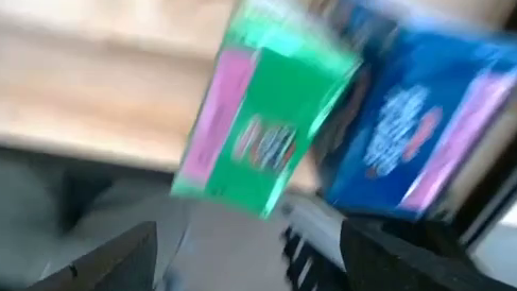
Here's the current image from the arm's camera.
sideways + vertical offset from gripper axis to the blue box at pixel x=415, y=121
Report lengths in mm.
Right: 56 mm / up: 32 mm
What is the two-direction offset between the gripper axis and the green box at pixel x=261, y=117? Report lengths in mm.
Right: 4 mm / up: 32 mm
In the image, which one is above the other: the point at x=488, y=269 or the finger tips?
The finger tips
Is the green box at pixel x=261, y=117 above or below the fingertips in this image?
Above
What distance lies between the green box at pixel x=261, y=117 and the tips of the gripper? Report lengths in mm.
~40 mm
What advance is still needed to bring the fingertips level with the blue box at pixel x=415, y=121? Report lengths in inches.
~0.8 in
